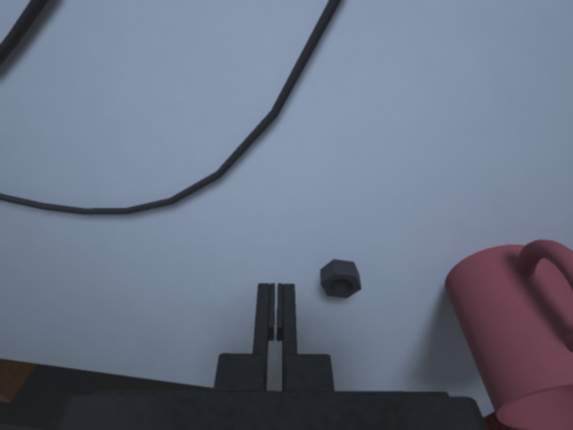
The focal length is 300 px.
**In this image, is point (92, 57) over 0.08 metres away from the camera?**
Yes.

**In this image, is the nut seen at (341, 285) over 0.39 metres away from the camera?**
No.

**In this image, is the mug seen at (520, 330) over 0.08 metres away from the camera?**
Yes.

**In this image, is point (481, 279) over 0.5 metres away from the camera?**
No.

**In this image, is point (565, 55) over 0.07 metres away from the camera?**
Yes.

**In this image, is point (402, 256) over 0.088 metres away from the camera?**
Yes.

